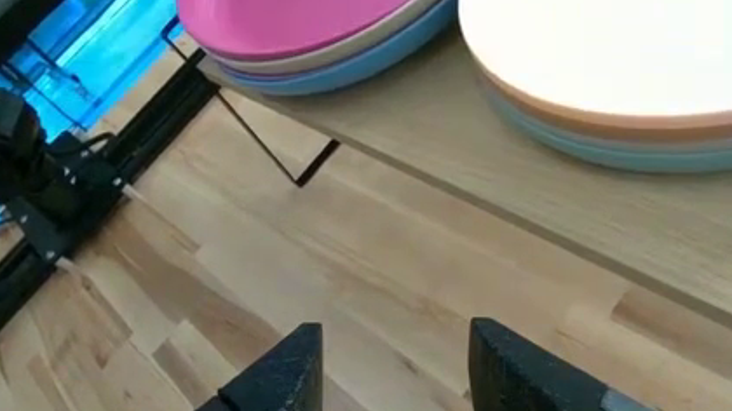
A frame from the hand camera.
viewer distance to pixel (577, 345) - 34 cm.
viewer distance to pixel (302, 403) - 8 cm.
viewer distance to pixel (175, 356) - 47 cm.
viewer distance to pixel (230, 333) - 46 cm.
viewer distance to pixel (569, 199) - 23 cm.
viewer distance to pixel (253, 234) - 52 cm.
